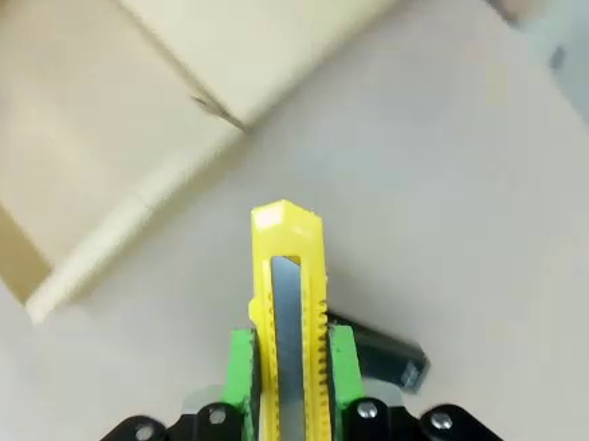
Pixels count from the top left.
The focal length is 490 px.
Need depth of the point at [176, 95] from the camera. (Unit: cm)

The point at [176, 95] sits about 35.5 cm away.

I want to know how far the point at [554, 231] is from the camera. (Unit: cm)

Close to 37.6 cm.

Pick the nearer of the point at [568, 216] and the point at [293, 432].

The point at [293, 432], it seems.

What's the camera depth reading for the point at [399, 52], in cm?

That's 36.4 cm.

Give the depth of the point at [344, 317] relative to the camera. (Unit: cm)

Its depth is about 36.8 cm.

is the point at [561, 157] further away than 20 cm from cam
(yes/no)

Yes

